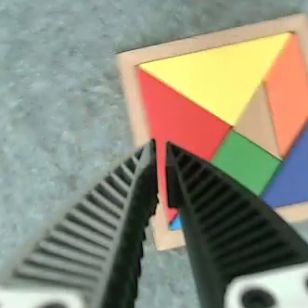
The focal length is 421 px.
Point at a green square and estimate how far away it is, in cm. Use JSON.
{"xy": [245, 160], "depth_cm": 24.3}
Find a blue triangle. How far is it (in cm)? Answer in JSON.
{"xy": [303, 172], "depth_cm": 24.5}
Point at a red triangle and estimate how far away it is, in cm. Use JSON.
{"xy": [173, 125], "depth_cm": 24.0}
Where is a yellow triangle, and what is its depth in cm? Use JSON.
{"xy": [214, 74], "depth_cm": 24.1}
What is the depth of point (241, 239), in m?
0.088
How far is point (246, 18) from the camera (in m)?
0.255
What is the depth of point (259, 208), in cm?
9.6
